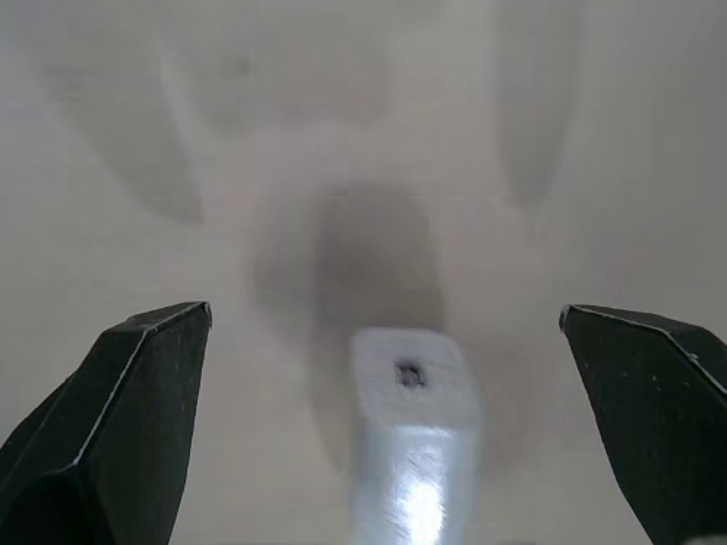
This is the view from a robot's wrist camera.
How far is the charger at <416, 427> from pixel <367, 200>?
a) 5 cm
b) 15 cm
c) 8 cm
d) 3 cm
a) 5 cm
Of the charger at <416, 427> and pixel <389, 311>, which one is farther from the camera?
a) pixel <389, 311>
b) the charger at <416, 427>
a) pixel <389, 311>
What is the distance between the camera and pixel <367, 200>?
a) 8 cm
b) 12 cm
c) 19 cm
d) 5 cm
b) 12 cm
how far pixel <101, 57> from pixel <474, 444>
a) 75 cm
b) 20 cm
c) 39 cm
d) 10 cm
d) 10 cm
Camera-to-pixel <168, 142> range?
a) 12 cm
b) 20 cm
a) 12 cm
How much more depth does pixel <310, 382> have than pixel <474, 444>?
a) 5 cm
b) 10 cm
c) 3 cm
c) 3 cm
what is distance of pixel <120, 243> to the camera
a) 12 cm
b) 6 cm
a) 12 cm
Need depth of pixel <101, 57> from the camera.
a) 7 cm
b) 11 cm
b) 11 cm
